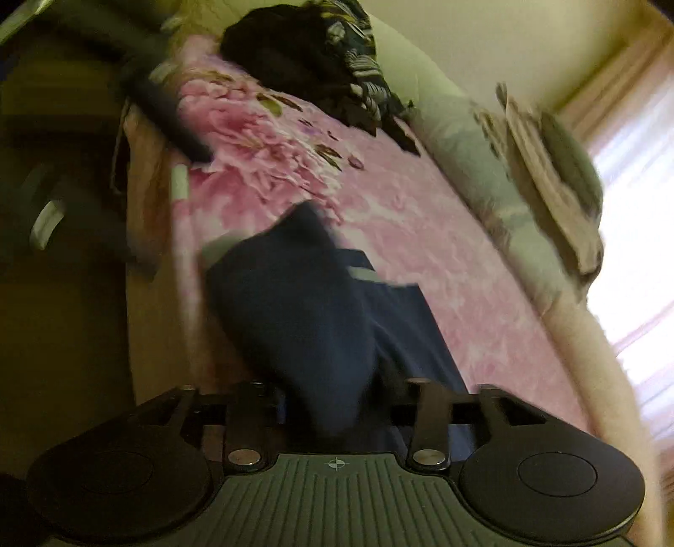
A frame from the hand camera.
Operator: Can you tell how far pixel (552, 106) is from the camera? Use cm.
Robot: 131.8 centimetres
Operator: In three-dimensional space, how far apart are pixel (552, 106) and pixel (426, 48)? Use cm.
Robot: 113.6 centimetres
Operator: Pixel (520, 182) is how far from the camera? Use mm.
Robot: 768 millimetres
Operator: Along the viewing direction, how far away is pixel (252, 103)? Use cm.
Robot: 36.4 centimetres
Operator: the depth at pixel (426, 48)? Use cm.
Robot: 86.5 centimetres
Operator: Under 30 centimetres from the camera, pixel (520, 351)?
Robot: No
